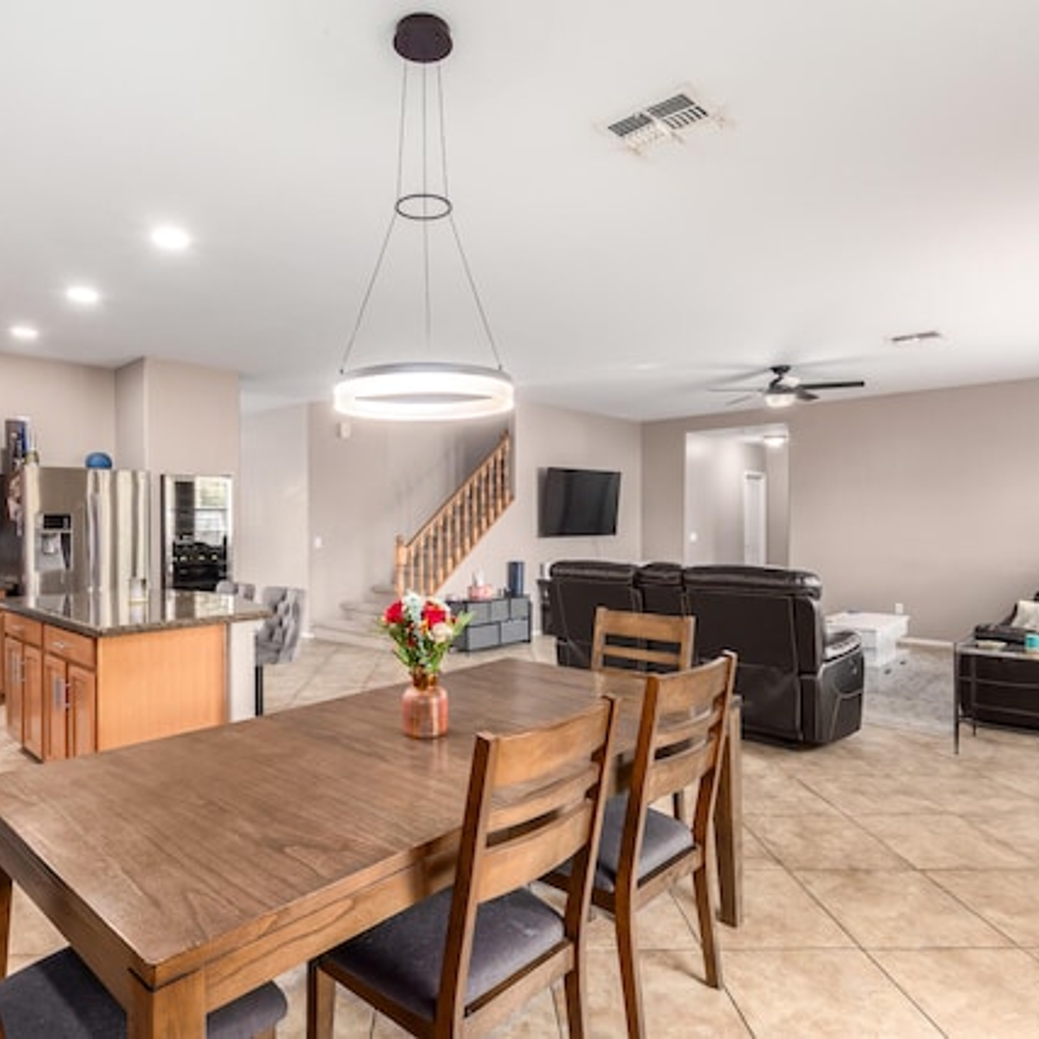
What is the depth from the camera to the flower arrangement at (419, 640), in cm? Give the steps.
Edge pixels: (450, 607), (412, 682)
True size across the view ~ 22.8 cm
Size in pixels = sqrt((450 - 412)**2 + (682 - 607)**2) = 84 px
Focal length ~ 760 px
Depth = focal length * true size / size in pixels = 760 * 22.8 / 84 = 206.3 cm
